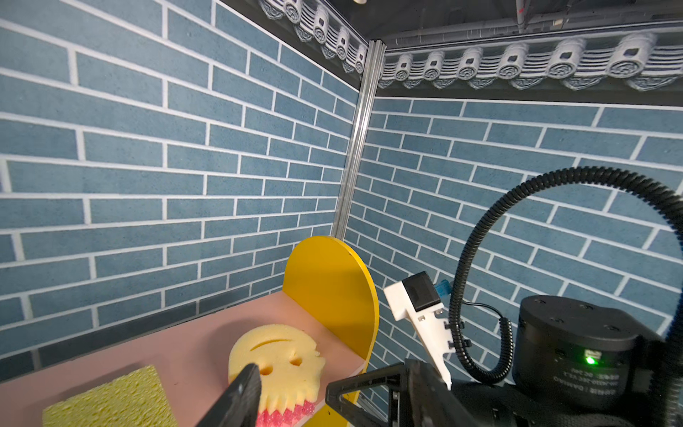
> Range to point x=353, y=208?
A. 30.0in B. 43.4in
A
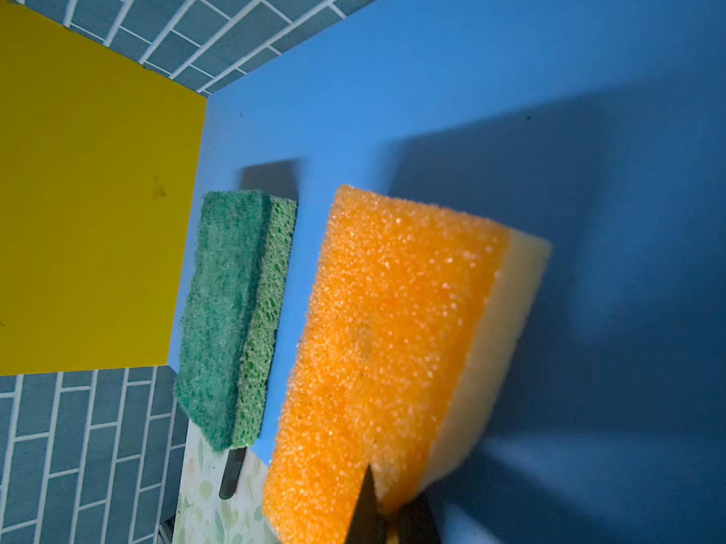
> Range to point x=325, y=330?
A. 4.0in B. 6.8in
A
